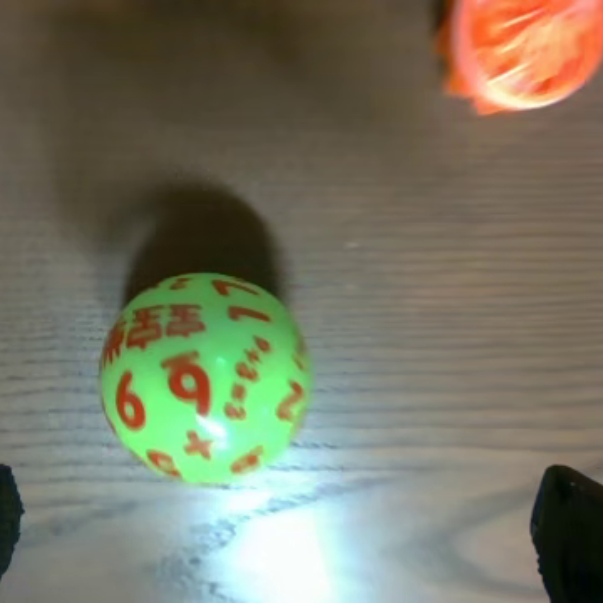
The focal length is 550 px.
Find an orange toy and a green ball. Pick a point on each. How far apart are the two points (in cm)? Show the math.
Orange toy: pixel (525, 47), depth ≈ 17.7 cm
Green ball: pixel (205, 362), depth ≈ 14.5 cm
Gap across the image ≈ 14.2 cm
Depth gap = 17.7 - 14.5 = 3.2 cm
Total distance = √(gap across the image² + depth gap²) = √(14.2² + 3.2²) = 14.6 cm
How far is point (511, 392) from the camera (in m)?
0.23
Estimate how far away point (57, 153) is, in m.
0.19
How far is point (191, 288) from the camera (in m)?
0.16
